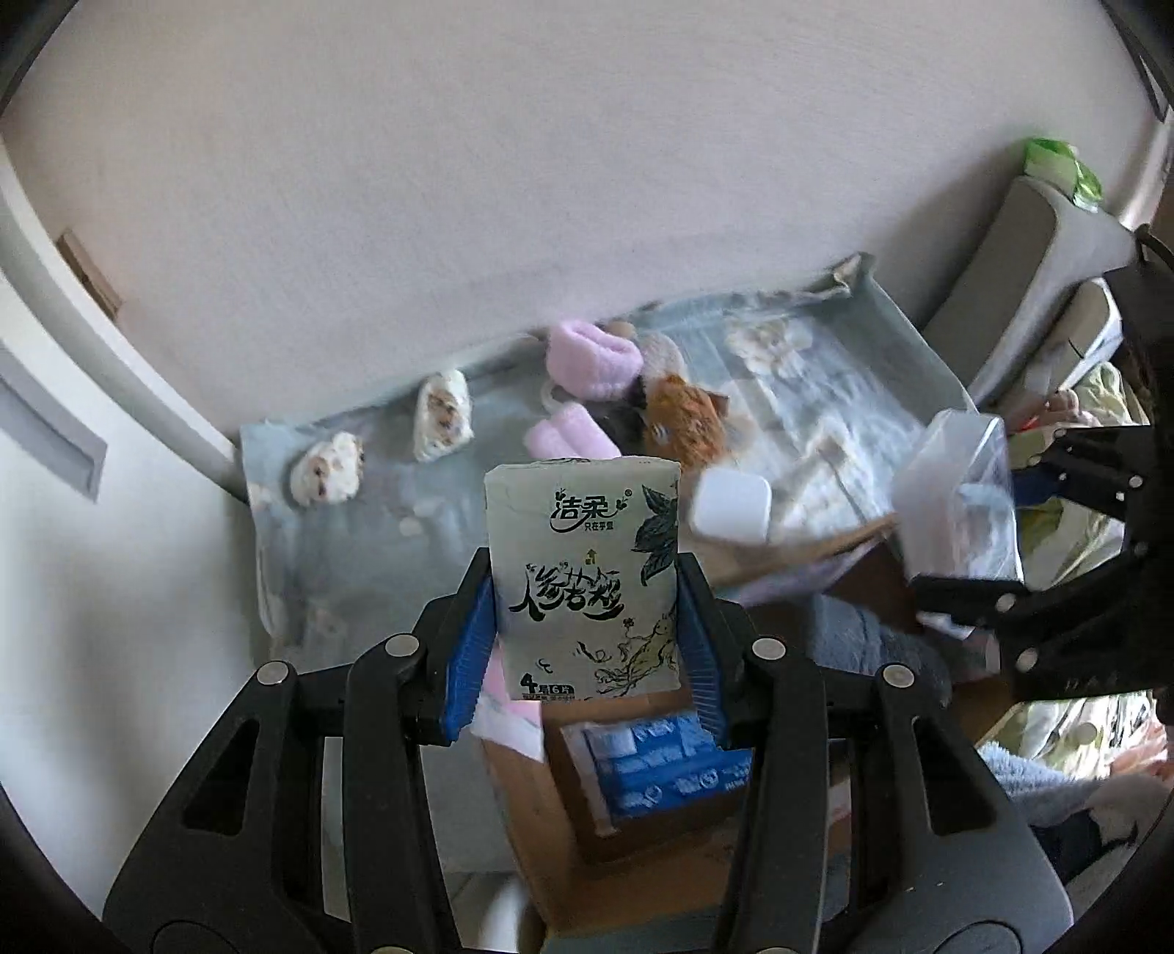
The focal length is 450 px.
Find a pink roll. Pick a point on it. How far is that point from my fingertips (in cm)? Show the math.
Where the fingertips would meet: pixel (583, 585), depth ≈ 13.1 cm
Pink roll: pixel (588, 362), depth ≈ 35.5 cm
Forward = object depth − fingertip depth = 35.5 − 13.1 = 22.4 cm
Right of the fingertips ≈ 0.4 cm
Down from the fingertips ≈ -11.9 cm
Distance = √(forward² + right² + down²) = √(22.4² + 0.4² + (-11.9)²) = 25.4 cm
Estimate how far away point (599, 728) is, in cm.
24.2
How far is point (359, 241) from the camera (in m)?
0.23
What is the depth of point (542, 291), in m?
0.33
